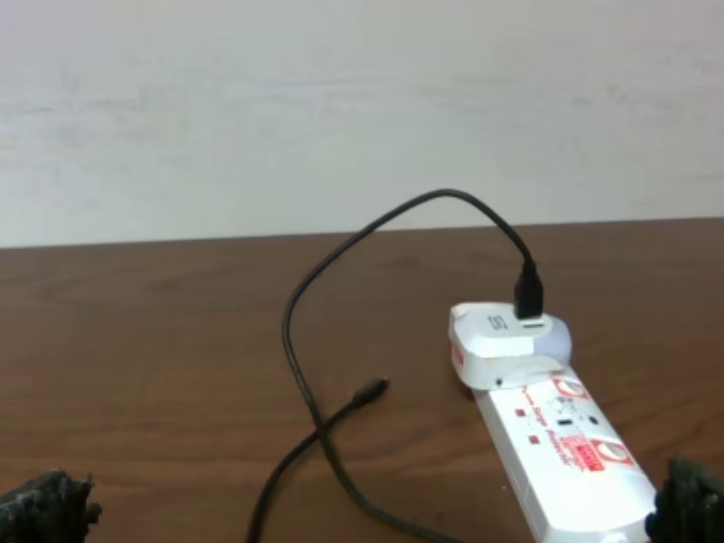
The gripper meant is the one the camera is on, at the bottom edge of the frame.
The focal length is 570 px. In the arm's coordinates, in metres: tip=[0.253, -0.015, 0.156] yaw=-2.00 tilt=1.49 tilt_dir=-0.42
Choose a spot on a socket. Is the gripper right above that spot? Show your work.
Socket: at (561, 450)
Where the gripper would land: below the picture
Offset right in the picture: about 0.103 m
Offset up in the picture: about 0.167 m
Picture right, in the arm's axes = (cos(yaw), sin(yaw)) = (cos(-2.00), sin(-2.00)) = (-0.416, -0.909)
Picture up, in the arm's axes = (-sin(yaw), cos(yaw)) = (0.909, -0.416)
Move = offset right * picture right + offset up * picture up = 0.103 * (-0.416, -0.909) + 0.167 * (0.909, -0.416) = (0.109, -0.163) m
Goal = tip + move = (0.253, -0.015) + (0.109, -0.163) = (0.362, -0.178) m
Distance to move = sqrt(0.109^2 + (-0.163)^2) = 0.196 m
Lined up (within 0.02 m)? 0.196 >= 0.02, so no
